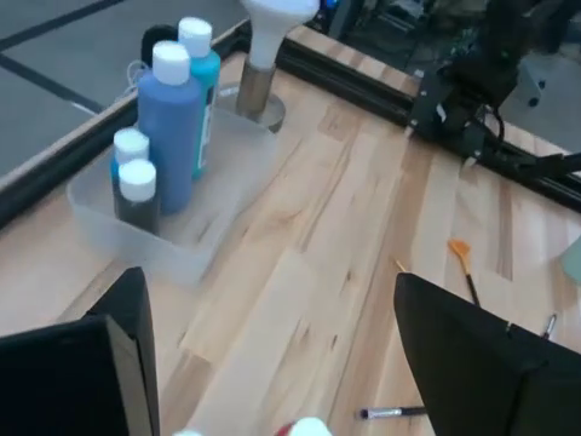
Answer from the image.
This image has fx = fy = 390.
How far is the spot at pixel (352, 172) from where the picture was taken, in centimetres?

Around 52.0 cm.

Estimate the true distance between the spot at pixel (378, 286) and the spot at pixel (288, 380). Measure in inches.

Estimated: 5.6 in.

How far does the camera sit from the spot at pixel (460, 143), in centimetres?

59.6 cm.

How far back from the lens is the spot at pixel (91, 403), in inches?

It's 1.9 in away.

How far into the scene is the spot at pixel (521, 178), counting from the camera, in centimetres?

It's 60.8 cm away.

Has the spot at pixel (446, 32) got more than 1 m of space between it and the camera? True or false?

true

